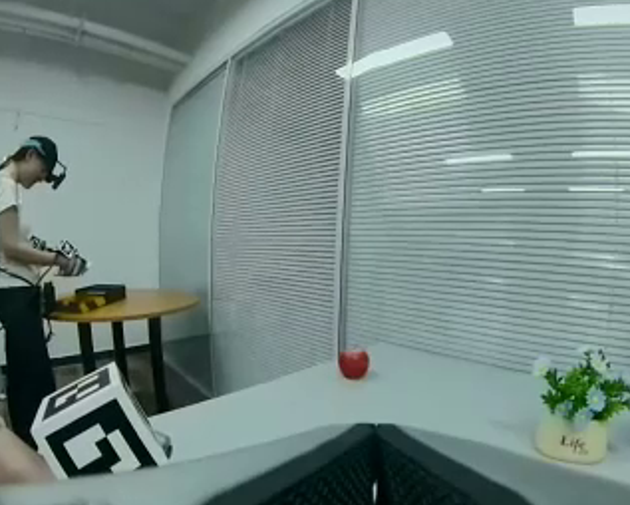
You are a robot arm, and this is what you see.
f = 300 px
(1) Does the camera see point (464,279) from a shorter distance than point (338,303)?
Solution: Yep.
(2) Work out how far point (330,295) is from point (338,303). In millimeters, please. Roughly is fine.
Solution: 62 mm.
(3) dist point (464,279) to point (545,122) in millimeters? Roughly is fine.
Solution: 554 mm.
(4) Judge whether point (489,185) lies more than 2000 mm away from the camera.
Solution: Nope.
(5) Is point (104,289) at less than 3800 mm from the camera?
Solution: Yep.
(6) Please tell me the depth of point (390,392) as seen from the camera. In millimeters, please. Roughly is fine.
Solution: 642 mm.
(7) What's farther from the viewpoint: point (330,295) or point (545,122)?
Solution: Point (330,295).
